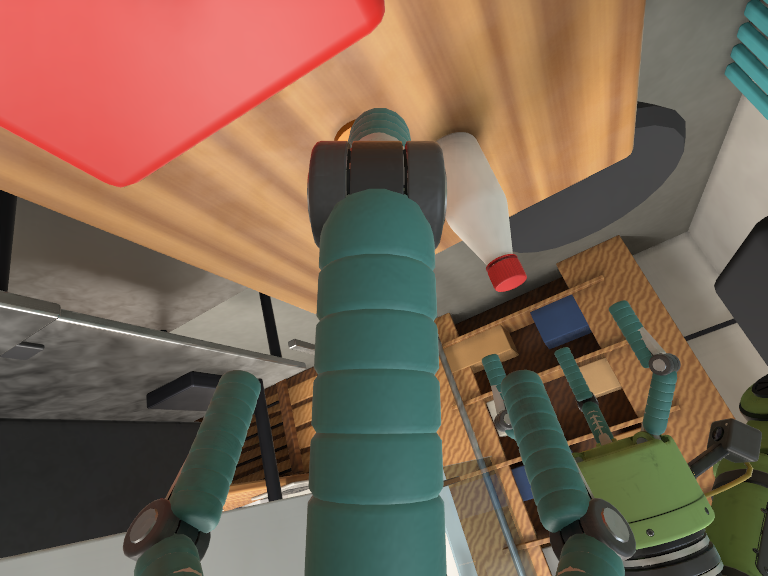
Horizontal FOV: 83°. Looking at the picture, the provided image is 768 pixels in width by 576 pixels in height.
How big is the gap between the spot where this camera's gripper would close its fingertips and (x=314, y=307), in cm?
47.5

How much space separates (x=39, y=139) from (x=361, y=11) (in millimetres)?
141

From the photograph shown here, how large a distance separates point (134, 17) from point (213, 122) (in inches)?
1.97

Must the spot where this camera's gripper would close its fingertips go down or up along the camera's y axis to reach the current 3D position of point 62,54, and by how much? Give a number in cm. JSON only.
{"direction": "up", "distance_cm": 9.3}

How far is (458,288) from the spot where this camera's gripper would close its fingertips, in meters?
2.597

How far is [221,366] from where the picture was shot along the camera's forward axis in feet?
3.918

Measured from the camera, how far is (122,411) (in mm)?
1280

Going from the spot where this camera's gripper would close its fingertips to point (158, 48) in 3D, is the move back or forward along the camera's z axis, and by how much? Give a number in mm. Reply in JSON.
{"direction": "forward", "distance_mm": 29}

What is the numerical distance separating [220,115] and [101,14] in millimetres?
54

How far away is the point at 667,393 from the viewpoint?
0.933ft

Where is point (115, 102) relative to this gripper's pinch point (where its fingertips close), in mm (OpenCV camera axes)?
(-106, -85, 42)

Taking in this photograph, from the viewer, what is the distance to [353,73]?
0.974 ft

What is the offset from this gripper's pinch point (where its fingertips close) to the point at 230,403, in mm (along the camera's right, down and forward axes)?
(-46, 25, 1)

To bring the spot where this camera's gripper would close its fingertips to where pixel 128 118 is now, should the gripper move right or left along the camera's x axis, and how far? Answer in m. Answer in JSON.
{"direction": "left", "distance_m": 0.106}

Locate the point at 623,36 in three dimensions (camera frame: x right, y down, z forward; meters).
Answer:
(0.185, -0.194, 0.336)

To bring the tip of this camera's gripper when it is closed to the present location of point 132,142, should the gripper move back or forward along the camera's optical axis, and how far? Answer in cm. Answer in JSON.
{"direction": "forward", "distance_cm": 6.0}

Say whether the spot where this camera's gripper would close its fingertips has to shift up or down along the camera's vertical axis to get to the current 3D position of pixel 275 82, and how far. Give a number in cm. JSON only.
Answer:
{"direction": "up", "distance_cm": 9.9}

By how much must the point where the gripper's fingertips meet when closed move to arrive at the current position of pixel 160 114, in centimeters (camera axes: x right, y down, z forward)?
(-9.4, -8.4, 5.2)

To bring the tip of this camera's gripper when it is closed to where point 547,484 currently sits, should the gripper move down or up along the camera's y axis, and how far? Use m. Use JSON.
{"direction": "down", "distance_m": 0.041}

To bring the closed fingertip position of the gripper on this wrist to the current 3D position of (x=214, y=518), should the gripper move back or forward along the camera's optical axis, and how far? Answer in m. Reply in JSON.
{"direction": "back", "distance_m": 0.021}
